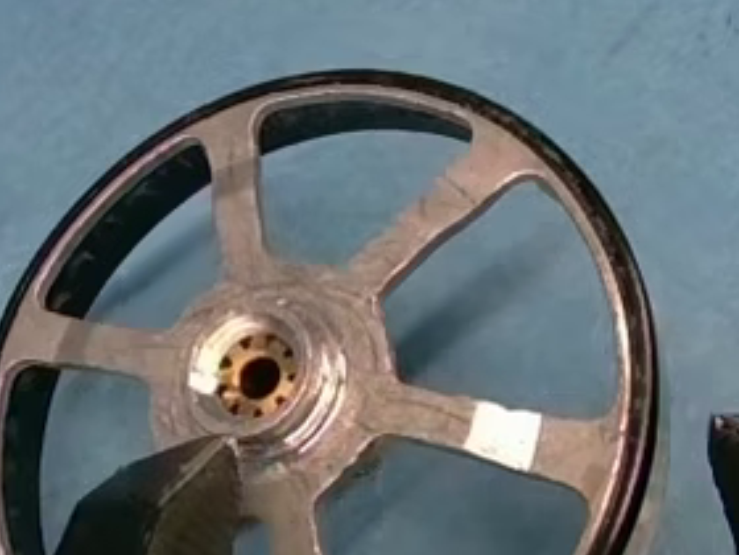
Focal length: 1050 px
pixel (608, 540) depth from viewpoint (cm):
12
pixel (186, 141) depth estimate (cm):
14
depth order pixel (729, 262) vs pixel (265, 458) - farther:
pixel (729, 262)
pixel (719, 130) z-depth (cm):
18
